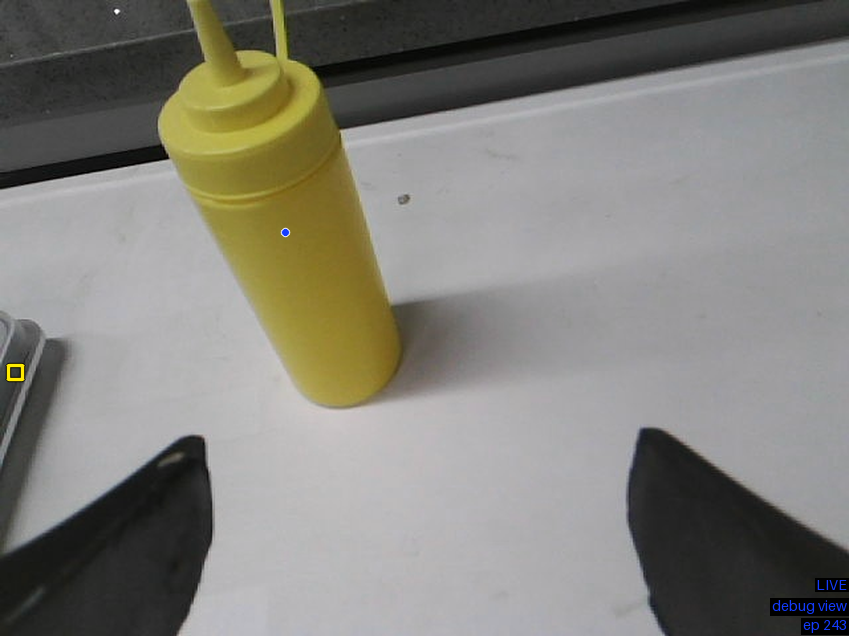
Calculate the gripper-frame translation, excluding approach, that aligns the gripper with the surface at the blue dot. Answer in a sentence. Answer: The move is 2.0 inches to the left and 0.5 inches up.
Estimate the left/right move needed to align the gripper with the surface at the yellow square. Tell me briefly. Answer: 8.9 inches to the left or so.
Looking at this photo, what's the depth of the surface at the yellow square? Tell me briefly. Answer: Close to 14.2 inches.
